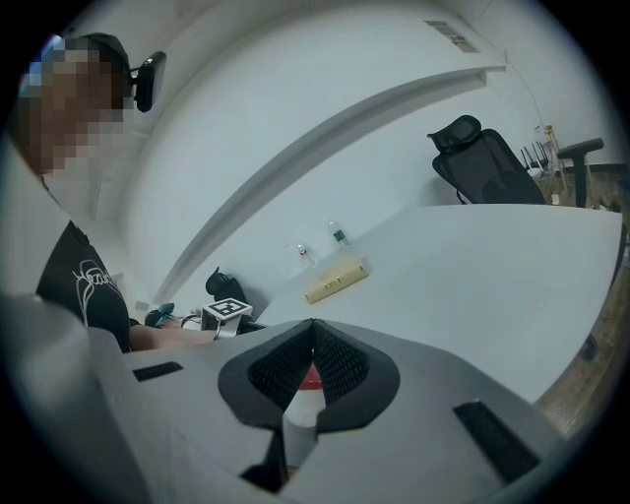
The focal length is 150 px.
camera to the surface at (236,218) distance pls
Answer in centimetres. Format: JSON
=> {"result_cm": 107.8}
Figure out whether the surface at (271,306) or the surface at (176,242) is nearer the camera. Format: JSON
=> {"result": "surface at (271,306)"}
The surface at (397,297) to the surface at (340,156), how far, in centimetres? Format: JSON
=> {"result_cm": 94.1}
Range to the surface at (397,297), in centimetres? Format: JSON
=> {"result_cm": 26.3}
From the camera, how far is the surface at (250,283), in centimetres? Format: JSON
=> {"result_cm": 119.0}
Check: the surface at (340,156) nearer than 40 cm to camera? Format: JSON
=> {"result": false}
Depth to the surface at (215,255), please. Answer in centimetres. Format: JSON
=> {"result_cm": 118.7}
